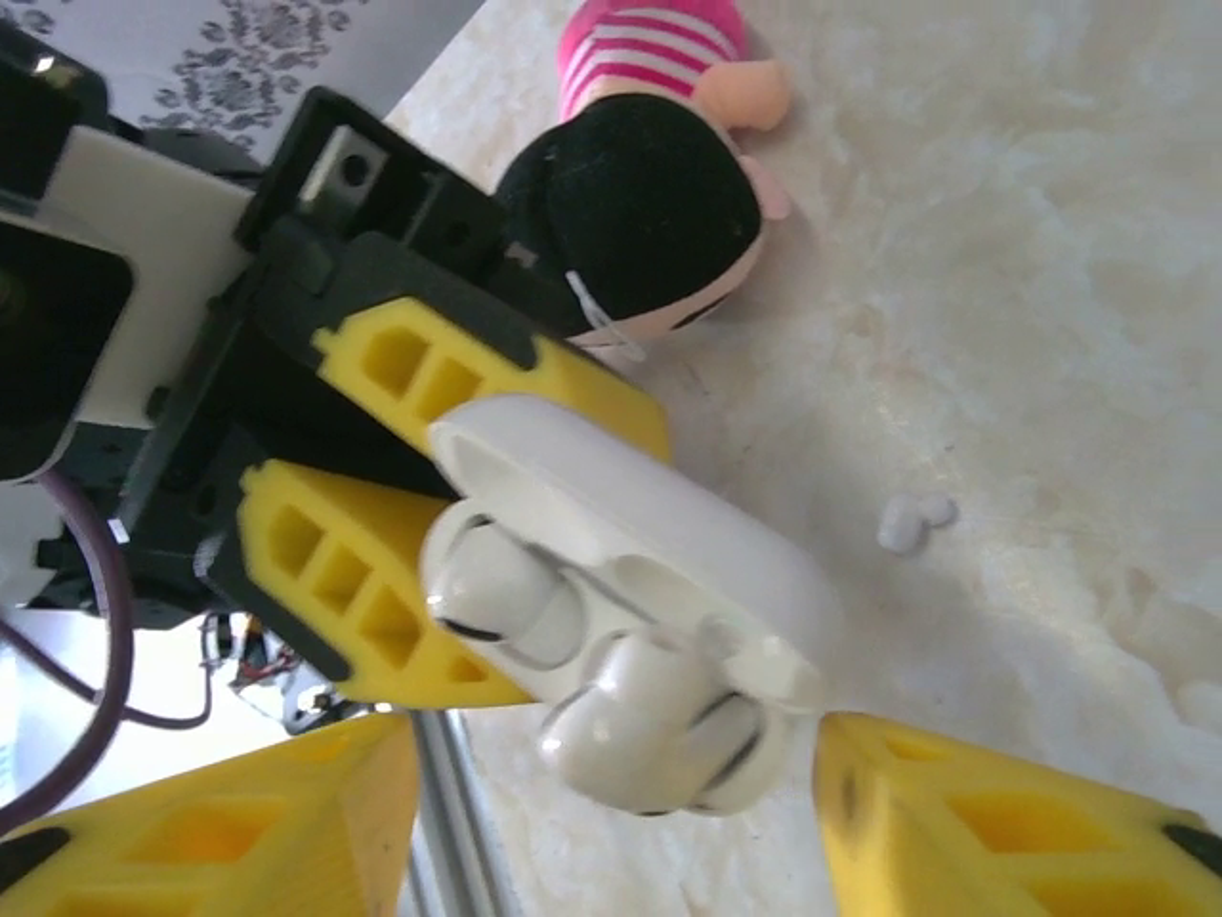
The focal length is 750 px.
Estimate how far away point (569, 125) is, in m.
0.296
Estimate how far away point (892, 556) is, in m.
0.274
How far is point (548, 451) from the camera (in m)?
0.092
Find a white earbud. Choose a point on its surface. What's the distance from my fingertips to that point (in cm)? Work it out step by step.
Where the fingertips would meet: at (616, 750), depth ≈ 9.3 cm
White earbud: at (493, 593), depth ≈ 9.7 cm
Ahead = object depth - fingertip depth = 9.7 - 9.3 = 0.4 cm
Right of the fingertips ≈ -1.6 cm
Down from the fingertips ≈ -1.9 cm
Distance = sqrt(ahead^2 + right^2 + down^2) = sqrt(0.4^2 + (-1.6)^2 + (-1.9)^2) = 2.5 cm
